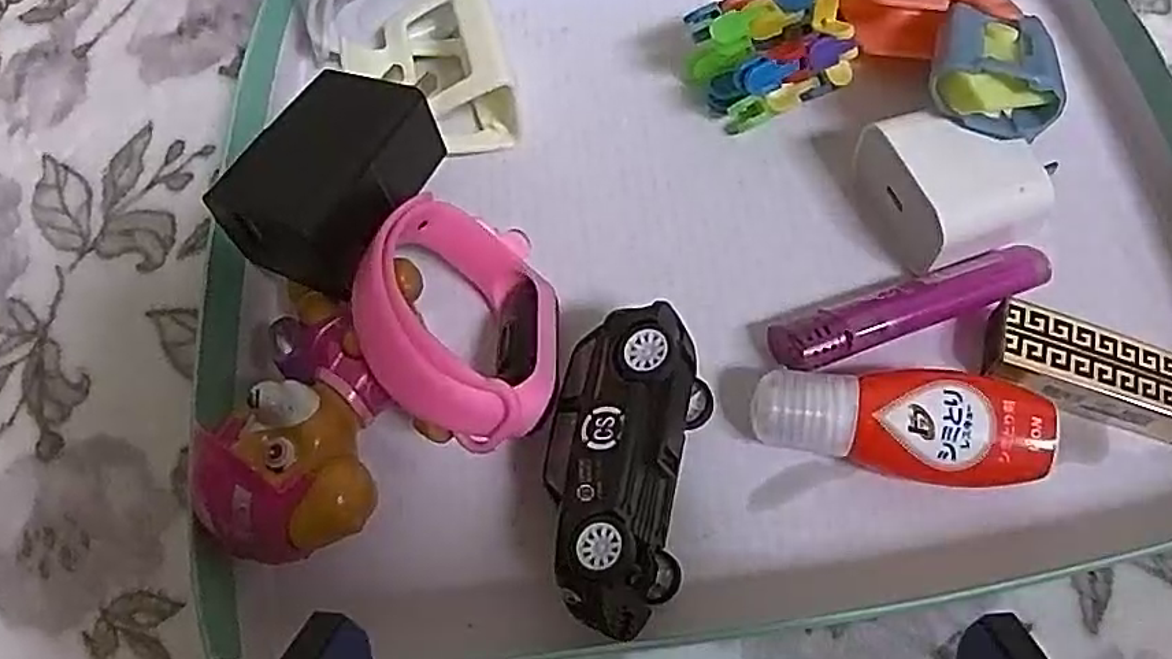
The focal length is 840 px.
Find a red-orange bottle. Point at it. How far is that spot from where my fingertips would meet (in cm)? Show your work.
Where the fingertips would meet: at (663, 628), depth ~ 12.9 cm
Red-orange bottle: at (961, 429), depth ~ 19.0 cm
Forward = object depth - fingertip depth = 19.0 - 12.9 = 6.1 cm
Right of the fingertips ~ 7.1 cm
Down from the fingertips ~ -2.9 cm
Total distance = sqrt(forward**2 + right**2 + down**2) = sqrt(6.1**2 + 7.1**2 + (-2.9)**2) = 9.8 cm
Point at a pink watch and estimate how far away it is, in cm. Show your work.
Location: (444, 392)
Edges: (353, 282), (557, 368)
Apparent span = sqrt((557 - 353)**2 + (368 - 282)**2) = 221 px
Real span ~ 4.9 cm
Depth = focal length * real span / apparent span = 840 * 4.9 / 221 = 18.6 cm
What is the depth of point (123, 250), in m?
0.231
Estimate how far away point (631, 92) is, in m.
0.250
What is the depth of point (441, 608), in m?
0.192
